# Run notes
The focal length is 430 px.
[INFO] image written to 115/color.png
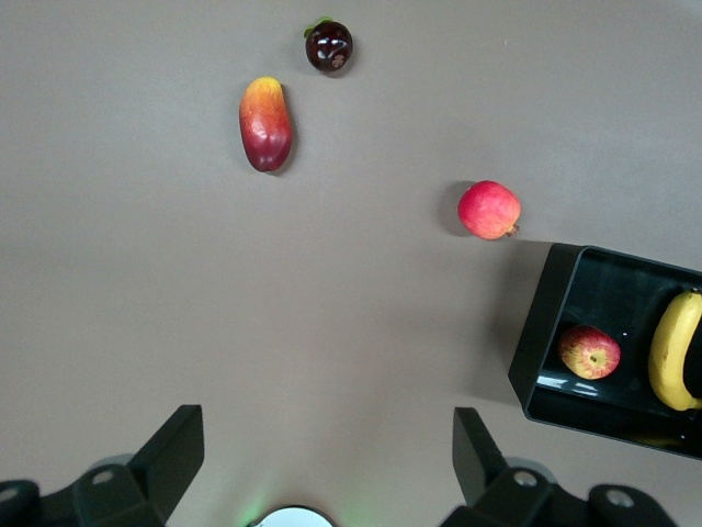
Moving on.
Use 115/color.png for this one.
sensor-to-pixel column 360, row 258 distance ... 0.631m.
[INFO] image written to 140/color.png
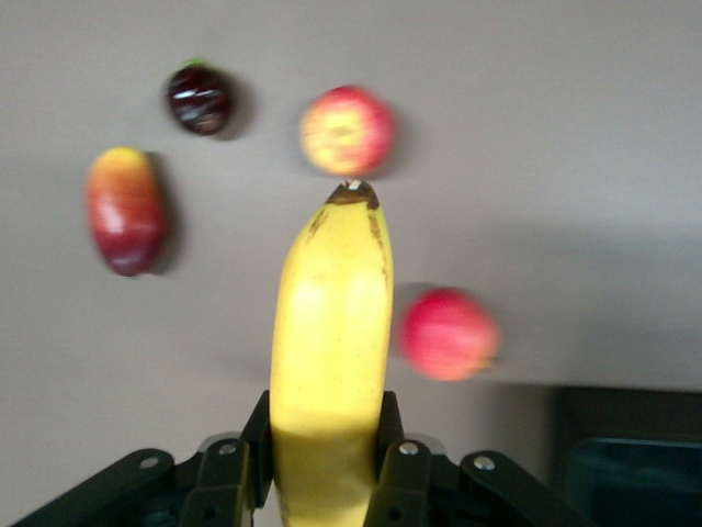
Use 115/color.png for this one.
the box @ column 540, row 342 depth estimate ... 0.571m.
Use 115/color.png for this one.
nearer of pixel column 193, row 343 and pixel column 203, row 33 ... Pixel column 203, row 33.
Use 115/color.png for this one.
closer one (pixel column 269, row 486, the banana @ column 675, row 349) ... The banana @ column 675, row 349.
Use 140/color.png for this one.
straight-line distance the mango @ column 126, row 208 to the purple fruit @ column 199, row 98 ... 0.119m.
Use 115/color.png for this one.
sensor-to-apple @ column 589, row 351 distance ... 0.584m.
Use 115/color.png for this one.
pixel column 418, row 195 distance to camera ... 0.610m.
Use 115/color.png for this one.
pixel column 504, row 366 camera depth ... 0.660m.
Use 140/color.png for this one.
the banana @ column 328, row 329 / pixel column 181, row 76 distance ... 0.327m.
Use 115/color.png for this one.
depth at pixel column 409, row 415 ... 0.679m.
